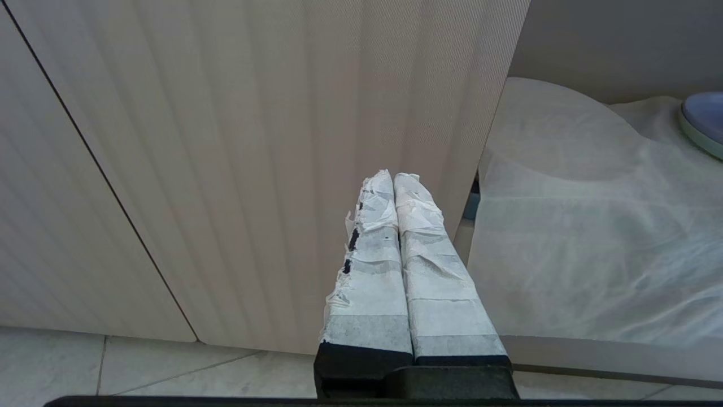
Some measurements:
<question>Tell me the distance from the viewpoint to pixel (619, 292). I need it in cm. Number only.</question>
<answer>50.5</answer>
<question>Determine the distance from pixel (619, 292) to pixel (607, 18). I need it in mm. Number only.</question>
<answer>424</answer>
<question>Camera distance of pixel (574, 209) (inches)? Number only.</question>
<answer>16.8</answer>
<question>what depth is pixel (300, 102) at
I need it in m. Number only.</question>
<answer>0.328</answer>
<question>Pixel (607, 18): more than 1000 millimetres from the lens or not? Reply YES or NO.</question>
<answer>NO</answer>
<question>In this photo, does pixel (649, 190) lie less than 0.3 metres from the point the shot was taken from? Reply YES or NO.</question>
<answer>NO</answer>
